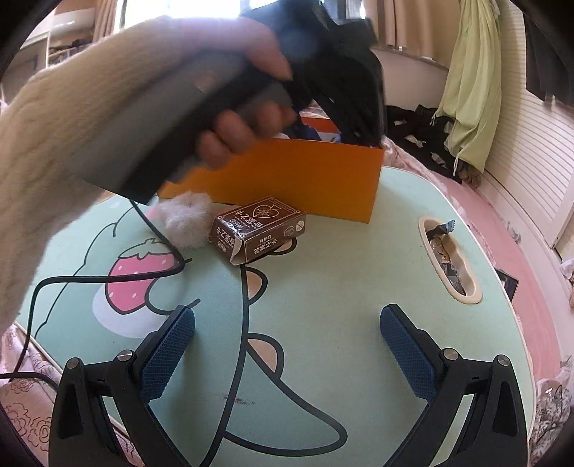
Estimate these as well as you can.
depth of the brown card box at (258, 228)	5.8 in
pixel (299, 216) to the green table at (341, 287) dist	2.4 in
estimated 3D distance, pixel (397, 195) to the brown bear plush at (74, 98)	can't see any brown bear plush
the grey pompom distance from viewpoint	6.2 in
pixel of the orange box	(305, 180)
